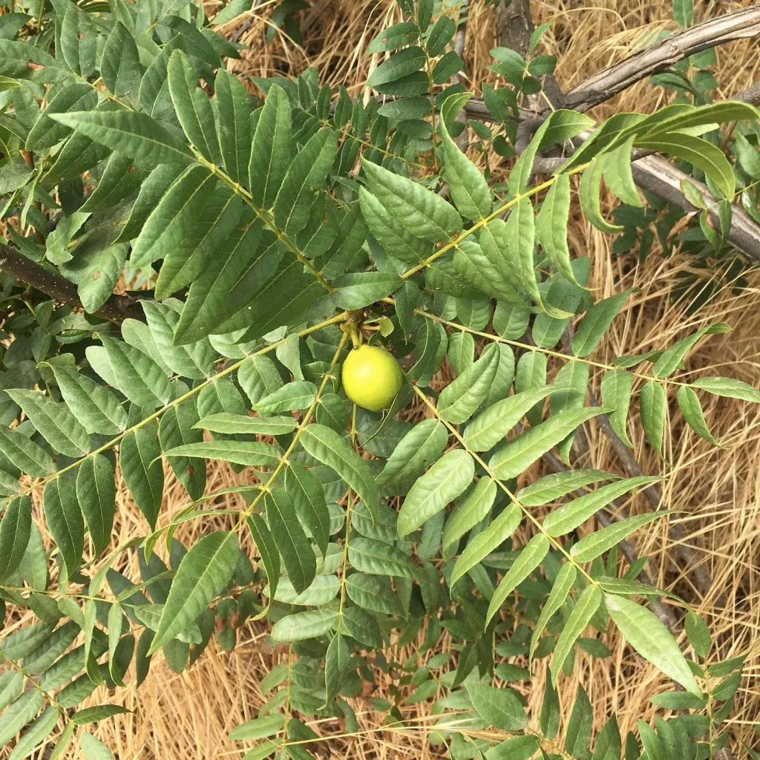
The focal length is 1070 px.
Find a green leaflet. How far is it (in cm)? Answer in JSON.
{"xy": [128, 134], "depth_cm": 44.4}
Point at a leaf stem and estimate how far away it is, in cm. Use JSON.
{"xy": [177, 404], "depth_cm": 56.8}
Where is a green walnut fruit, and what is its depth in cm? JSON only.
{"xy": [372, 378], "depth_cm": 55.5}
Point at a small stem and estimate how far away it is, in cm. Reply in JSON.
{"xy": [504, 487], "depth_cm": 54.2}
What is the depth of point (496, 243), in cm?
51.3
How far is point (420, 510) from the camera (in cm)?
54.1
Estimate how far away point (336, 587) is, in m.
0.61
